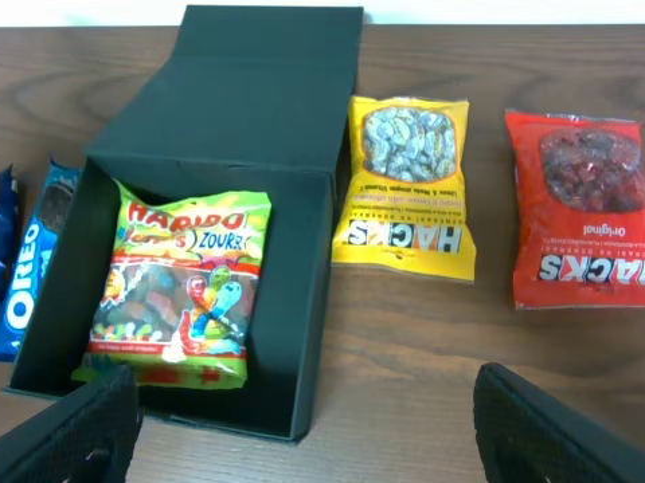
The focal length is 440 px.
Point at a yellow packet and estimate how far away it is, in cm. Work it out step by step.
Pixel: (403, 234)
Edge pixels: (350, 183), (464, 191)
Size in pixels = √((464 - 350)² + (191 - 183)²) = 114 px
Real size ≈ 9.2 cm
Depth = focal length · real size / size in pixels = 440 · 9.2 / 114 = 35.5 cm
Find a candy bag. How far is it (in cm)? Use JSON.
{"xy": [591, 263], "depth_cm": 32.5}
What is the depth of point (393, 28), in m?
0.452
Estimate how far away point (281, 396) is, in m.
0.336
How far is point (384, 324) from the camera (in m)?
0.349
